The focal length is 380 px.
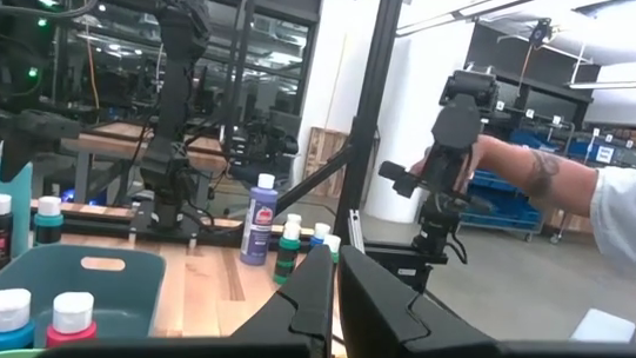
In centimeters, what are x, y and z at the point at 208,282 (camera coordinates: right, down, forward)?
(-17.4, 16.3, 59.4)

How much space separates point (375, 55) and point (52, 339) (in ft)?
2.293

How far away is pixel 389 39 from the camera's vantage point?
77.6 centimetres

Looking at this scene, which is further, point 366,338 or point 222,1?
point 222,1

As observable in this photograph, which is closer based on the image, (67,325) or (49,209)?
(67,325)

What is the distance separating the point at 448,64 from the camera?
383.7cm

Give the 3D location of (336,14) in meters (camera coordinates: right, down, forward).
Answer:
(0.189, -1.671, 3.958)

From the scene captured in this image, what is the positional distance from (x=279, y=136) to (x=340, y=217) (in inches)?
54.46

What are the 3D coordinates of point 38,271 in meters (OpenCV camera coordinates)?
(-0.311, 0.102, 0.407)

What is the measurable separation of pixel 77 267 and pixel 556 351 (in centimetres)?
51.1

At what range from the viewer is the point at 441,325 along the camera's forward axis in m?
0.062

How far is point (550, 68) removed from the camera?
4852mm

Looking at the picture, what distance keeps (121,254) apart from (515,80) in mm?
5299

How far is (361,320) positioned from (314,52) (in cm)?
413.3

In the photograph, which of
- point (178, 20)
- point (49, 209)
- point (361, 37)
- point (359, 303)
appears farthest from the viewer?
point (361, 37)

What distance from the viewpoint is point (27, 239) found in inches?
22.05

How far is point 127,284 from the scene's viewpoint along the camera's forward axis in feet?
1.480

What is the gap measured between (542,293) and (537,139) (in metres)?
2.395

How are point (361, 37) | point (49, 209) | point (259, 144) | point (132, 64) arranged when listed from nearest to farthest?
point (49, 209), point (259, 144), point (132, 64), point (361, 37)

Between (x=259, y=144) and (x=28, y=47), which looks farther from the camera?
(x=259, y=144)

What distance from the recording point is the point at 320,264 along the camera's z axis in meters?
0.089

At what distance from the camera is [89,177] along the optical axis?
6.451 ft

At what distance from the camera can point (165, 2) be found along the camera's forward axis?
0.610 metres
